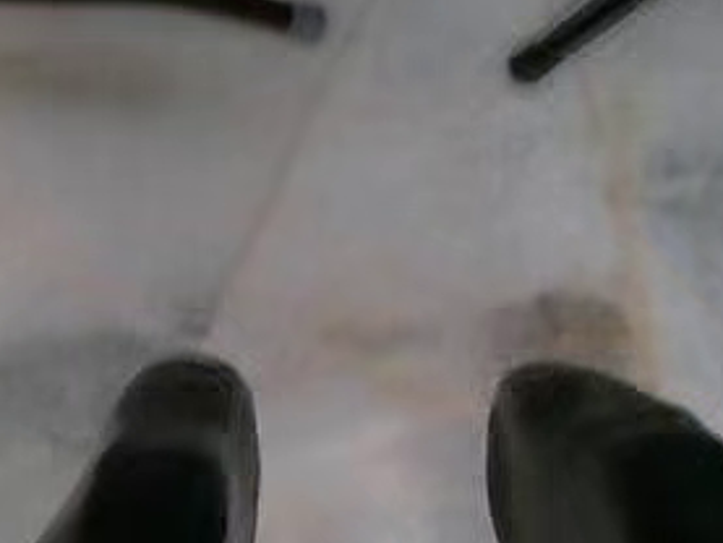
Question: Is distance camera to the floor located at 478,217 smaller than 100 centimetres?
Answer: yes

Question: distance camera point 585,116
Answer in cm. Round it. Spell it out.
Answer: seventy-two centimetres

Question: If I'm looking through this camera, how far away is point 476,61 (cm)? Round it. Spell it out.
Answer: seventy-two centimetres

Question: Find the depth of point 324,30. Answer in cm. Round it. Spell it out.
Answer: seventy-three centimetres

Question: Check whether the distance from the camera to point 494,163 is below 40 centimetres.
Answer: no

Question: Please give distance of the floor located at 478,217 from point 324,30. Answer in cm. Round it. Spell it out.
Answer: seventeen centimetres

